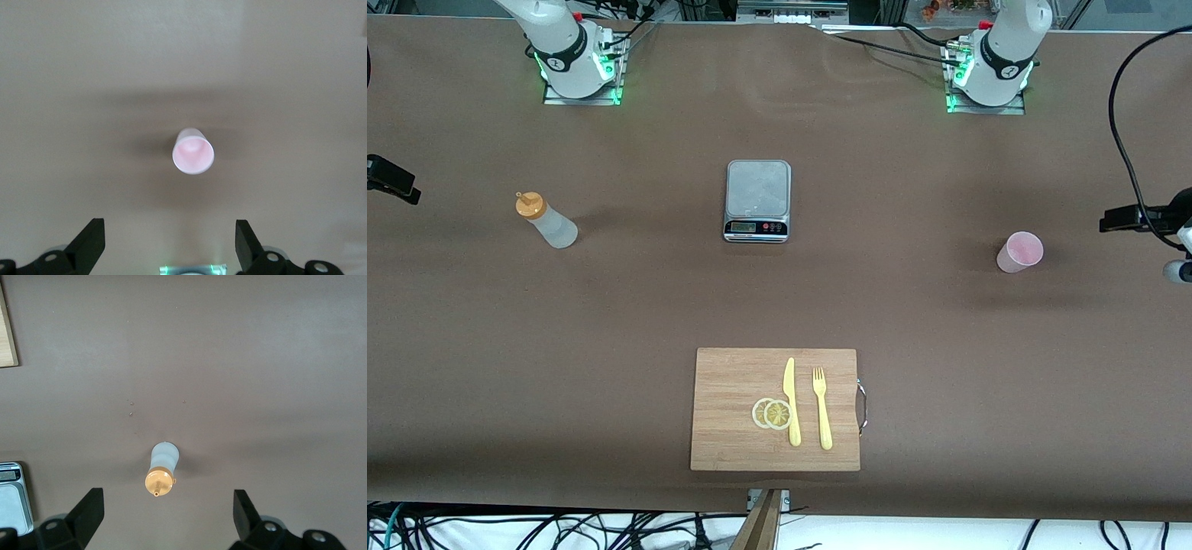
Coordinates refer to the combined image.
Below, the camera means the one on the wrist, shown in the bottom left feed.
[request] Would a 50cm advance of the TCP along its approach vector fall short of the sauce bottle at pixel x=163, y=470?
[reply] nope
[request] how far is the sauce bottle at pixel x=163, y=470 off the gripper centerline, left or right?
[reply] left 2.9cm
